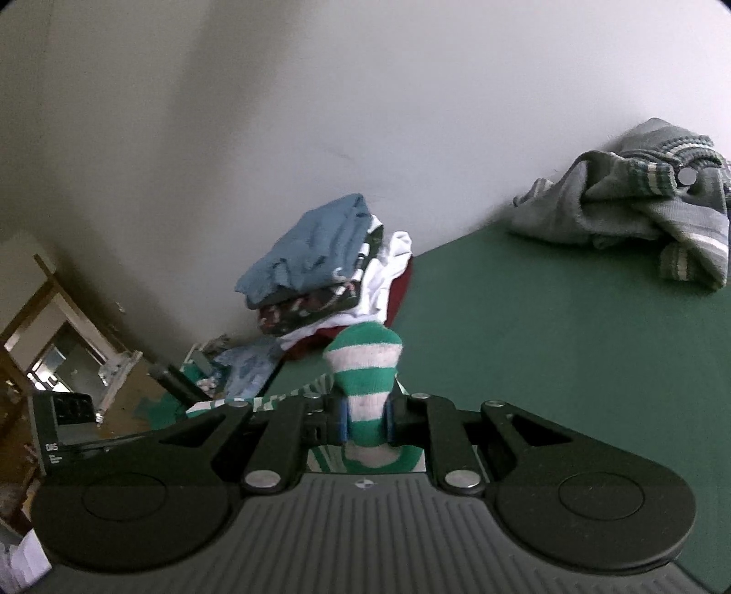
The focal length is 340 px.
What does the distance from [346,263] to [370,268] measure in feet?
0.154

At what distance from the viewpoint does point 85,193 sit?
0.942 meters

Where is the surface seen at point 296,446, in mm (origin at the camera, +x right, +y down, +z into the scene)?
(-15, 32, 68)

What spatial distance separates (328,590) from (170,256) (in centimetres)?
118.0

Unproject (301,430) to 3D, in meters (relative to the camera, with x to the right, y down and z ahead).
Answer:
(-0.016, 0.032, 0.078)

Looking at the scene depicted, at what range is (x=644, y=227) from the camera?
25.9 cm

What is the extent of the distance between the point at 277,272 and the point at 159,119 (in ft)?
1.803

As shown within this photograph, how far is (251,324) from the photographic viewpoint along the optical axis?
108.9 cm

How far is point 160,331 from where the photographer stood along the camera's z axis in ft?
4.937

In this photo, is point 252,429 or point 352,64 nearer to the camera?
point 252,429

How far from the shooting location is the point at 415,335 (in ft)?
1.523

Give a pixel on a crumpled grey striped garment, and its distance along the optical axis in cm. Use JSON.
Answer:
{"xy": [639, 206], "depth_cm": 26.3}

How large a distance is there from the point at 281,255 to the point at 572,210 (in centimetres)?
43.0

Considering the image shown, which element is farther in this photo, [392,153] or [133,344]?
[133,344]

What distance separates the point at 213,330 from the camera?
123.3cm

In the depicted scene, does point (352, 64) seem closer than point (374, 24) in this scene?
No

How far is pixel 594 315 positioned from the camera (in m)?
0.277

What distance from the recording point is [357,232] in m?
0.540
